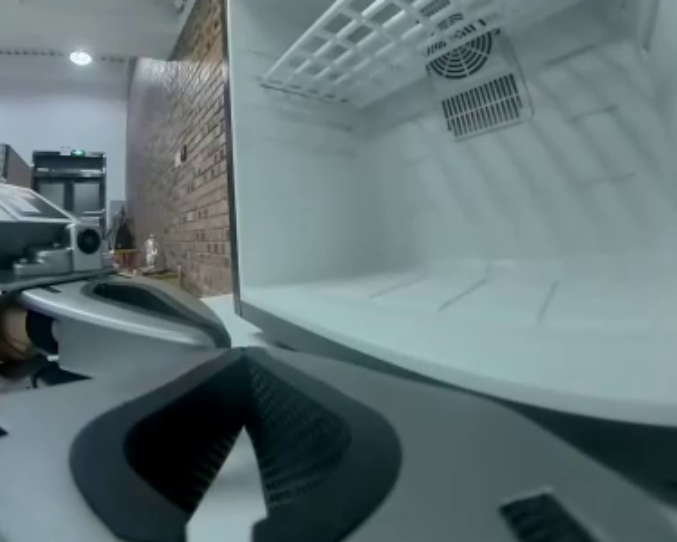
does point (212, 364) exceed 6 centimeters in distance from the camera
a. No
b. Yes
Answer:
b
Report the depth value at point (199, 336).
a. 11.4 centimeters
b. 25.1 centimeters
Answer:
a
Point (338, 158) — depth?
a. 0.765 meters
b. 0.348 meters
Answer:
b
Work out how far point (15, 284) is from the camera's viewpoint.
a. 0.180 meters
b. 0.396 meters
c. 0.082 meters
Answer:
c
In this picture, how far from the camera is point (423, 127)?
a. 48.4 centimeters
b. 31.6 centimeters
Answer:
b
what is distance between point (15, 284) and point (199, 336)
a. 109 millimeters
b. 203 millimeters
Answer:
a
